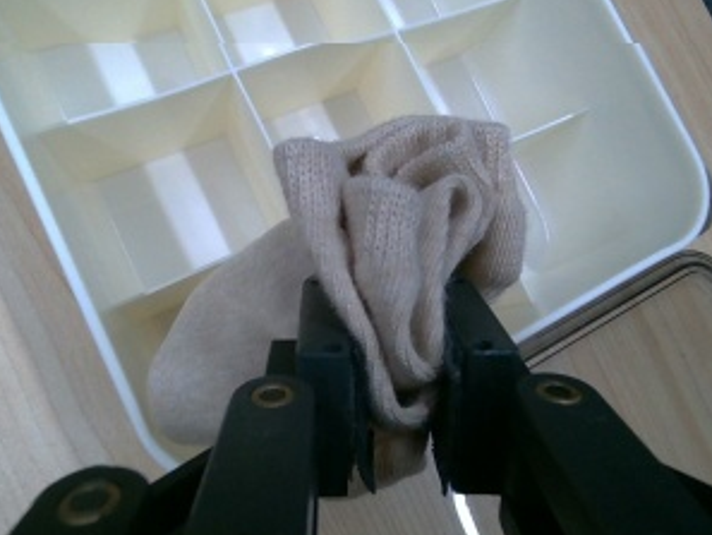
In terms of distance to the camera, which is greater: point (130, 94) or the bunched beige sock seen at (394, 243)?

Point (130, 94) lies farther out.

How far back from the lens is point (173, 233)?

Depth: 0.203 metres.

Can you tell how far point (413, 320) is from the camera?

It's about 0.085 metres away.

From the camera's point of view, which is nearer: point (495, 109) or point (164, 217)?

The closer one is point (164, 217).

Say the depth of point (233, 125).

Maybe 0.201 metres.

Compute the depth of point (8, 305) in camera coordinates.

0.183 metres or so.

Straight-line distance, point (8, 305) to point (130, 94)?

0.094 metres or so.

